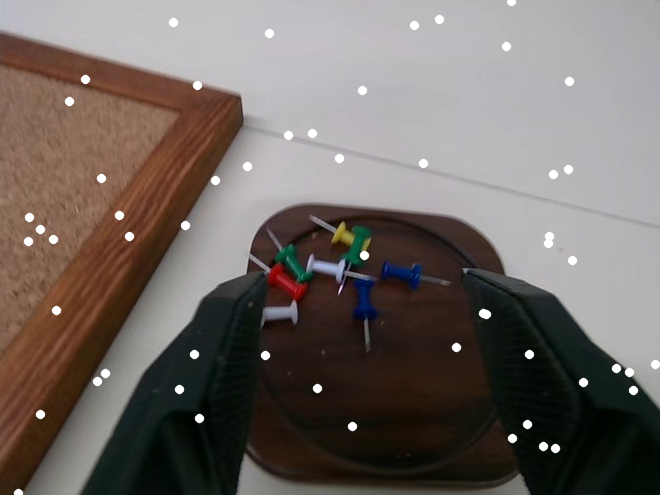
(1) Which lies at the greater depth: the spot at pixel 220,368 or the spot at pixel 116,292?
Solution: the spot at pixel 116,292
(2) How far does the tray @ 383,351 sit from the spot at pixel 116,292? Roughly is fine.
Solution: about 9 cm
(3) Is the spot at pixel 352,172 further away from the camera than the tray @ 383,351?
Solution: yep
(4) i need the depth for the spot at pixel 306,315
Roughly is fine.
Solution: about 14 cm
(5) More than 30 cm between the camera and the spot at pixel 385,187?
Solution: nope
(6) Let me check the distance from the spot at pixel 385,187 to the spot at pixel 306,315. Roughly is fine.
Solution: about 8 cm
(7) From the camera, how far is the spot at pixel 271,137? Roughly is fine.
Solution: about 19 cm
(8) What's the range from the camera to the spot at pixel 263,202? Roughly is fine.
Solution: about 17 cm
